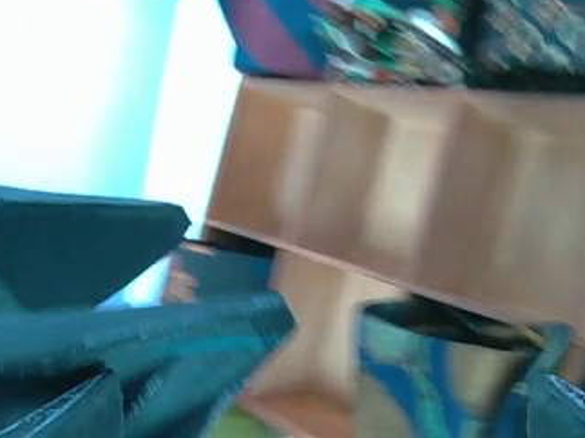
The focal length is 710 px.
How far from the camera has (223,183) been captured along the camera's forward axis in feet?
1.43

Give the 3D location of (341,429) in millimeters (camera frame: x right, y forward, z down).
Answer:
(24, 342, 105)

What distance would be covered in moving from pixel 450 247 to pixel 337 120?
0.316ft

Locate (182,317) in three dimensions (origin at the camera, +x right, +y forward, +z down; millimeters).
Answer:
(-25, 159, 22)

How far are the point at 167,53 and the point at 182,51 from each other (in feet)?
0.22

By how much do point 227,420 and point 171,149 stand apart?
10.21 inches

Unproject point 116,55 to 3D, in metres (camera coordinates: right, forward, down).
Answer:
(-0.146, 0.619, -0.136)

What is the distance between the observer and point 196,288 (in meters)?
0.37

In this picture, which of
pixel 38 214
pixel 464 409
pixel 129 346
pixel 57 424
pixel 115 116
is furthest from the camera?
pixel 115 116

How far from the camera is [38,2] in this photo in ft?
1.89

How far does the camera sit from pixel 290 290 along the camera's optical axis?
37.2 cm

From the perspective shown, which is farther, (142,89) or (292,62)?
(142,89)

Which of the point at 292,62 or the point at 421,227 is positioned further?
the point at 292,62

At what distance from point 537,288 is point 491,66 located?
99mm

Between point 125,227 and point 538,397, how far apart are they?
0.426ft

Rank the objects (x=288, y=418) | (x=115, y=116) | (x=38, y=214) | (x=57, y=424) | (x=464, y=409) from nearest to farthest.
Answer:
(x=57, y=424) < (x=38, y=214) < (x=464, y=409) < (x=288, y=418) < (x=115, y=116)

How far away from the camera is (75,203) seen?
20.2cm

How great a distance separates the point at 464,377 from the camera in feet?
0.75

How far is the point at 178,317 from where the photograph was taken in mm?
159

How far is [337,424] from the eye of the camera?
1.145 ft

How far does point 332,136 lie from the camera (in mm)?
370

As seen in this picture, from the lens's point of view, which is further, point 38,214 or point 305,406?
point 305,406

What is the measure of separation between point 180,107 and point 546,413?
480 mm
